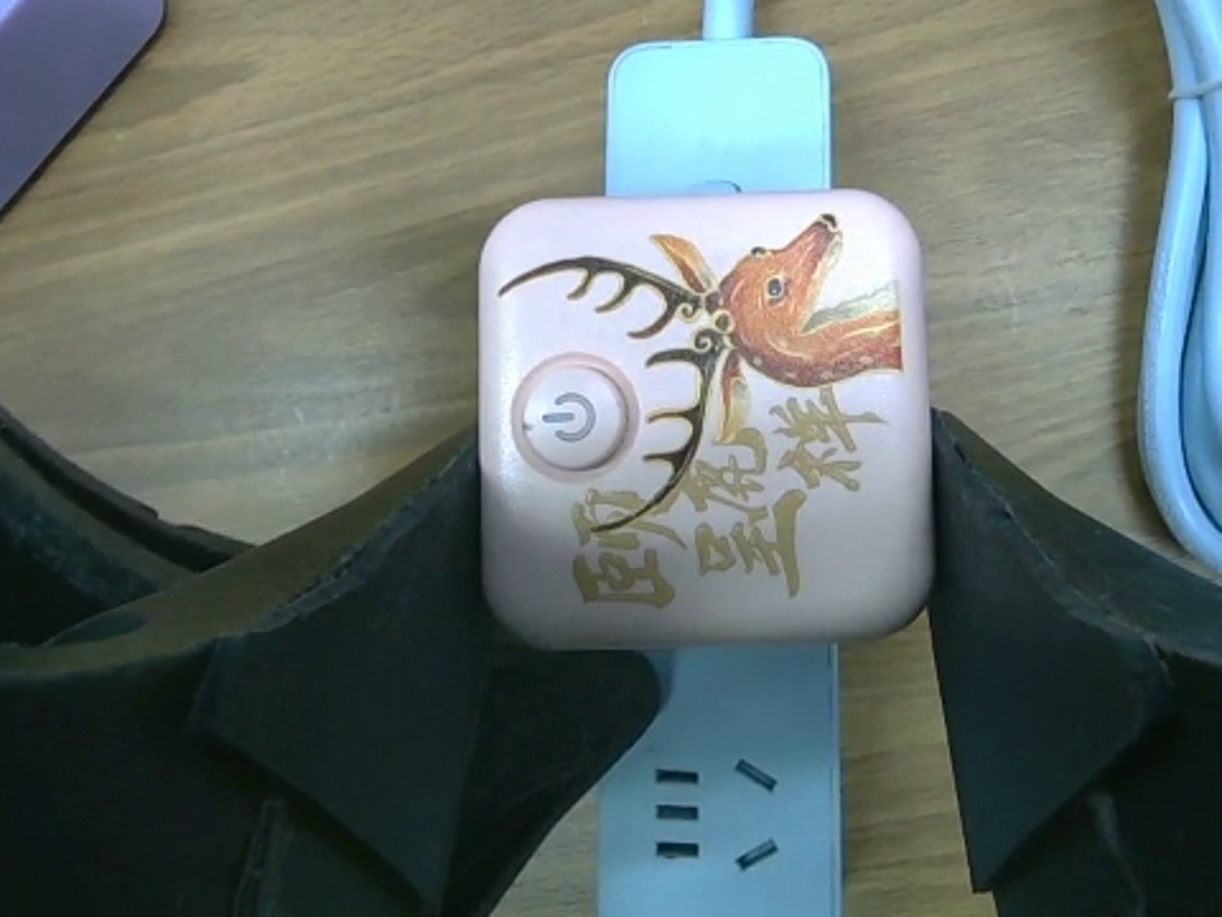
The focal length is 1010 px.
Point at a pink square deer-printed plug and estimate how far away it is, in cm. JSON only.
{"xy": [709, 413], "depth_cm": 12.1}
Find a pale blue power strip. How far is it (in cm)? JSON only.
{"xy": [721, 813], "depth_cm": 17.5}
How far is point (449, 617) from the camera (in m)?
0.118
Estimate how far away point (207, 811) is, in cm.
6.7
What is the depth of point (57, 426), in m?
0.229
